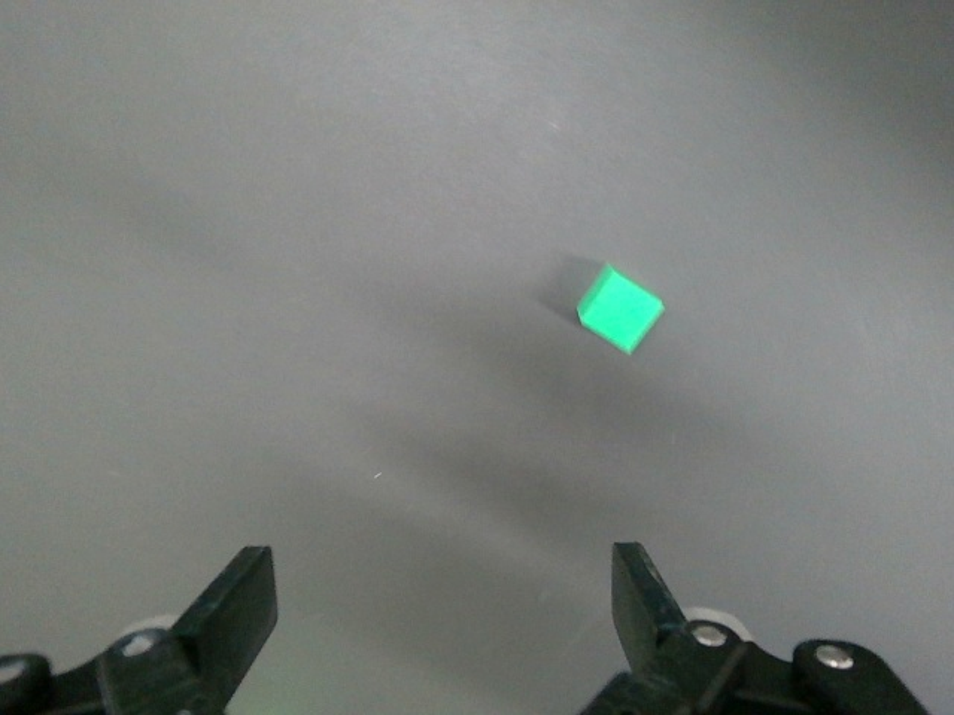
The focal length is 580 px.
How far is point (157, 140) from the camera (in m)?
0.361
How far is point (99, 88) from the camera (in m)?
0.355
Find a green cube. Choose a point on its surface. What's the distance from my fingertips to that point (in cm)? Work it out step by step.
Where the fingertips would meet: at (445, 582), depth: about 16.4 cm
Green cube: at (620, 312), depth: about 33.8 cm
Forward = object depth - fingertip depth = 33.8 - 16.4 = 17.4 cm
Right of the fingertips: about 9.2 cm
Down from the fingertips: about -9.3 cm
Total distance = sqrt(forward^2 + right^2 + down^2) = sqrt(17.4^2 + 9.2^2 + (-9.3)^2) = 21.8 cm
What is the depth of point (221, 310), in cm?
39.0
